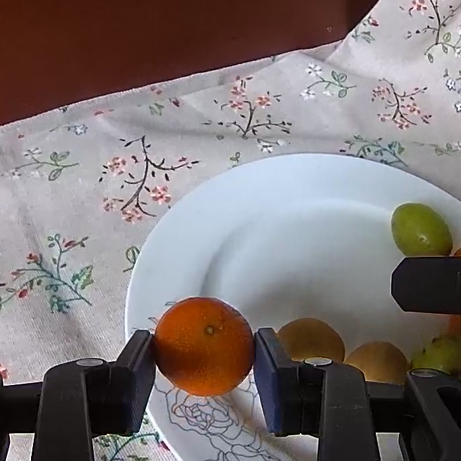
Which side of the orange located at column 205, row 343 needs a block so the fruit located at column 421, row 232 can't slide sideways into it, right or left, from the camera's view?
right
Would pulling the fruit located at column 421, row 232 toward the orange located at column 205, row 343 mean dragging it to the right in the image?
no
